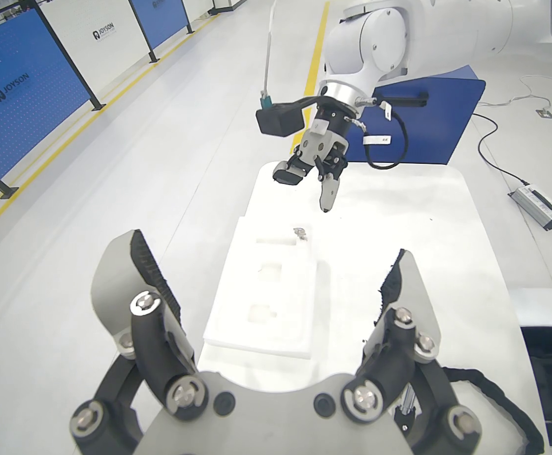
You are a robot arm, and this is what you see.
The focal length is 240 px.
nearest to cam (the spot at pixel <213, 292>|the blue cabinet seen at <447, 117>)	the blue cabinet seen at <447, 117>
the spot at pixel <104, 99> vs the spot at pixel <237, 90> farther	the spot at pixel <104, 99>
depth to the spot at pixel <252, 272>	20 in
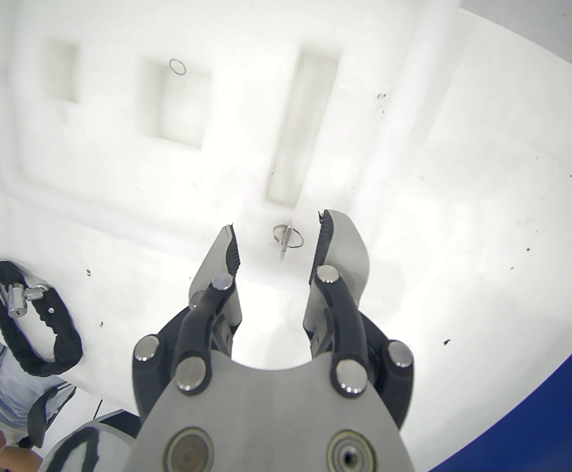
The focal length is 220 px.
nearest to cam (the spot at pixel <96, 56>|the spot at pixel <123, 380>)	the spot at pixel <96, 56>
the spot at pixel <372, 292> vs the spot at pixel <440, 51> farther	the spot at pixel <372, 292>
depth to the spot at pixel <463, 111>	5 in
